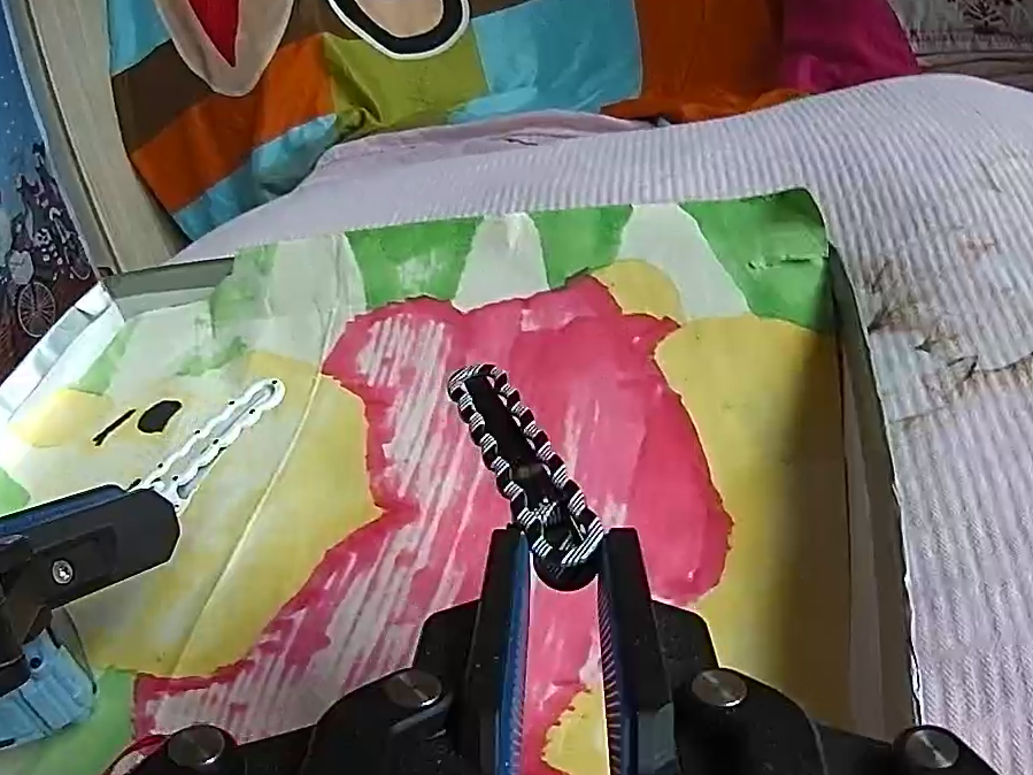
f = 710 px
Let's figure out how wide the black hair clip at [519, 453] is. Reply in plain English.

That'd be about 0.013m.

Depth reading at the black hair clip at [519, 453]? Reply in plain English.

Estimated at 0.136m.

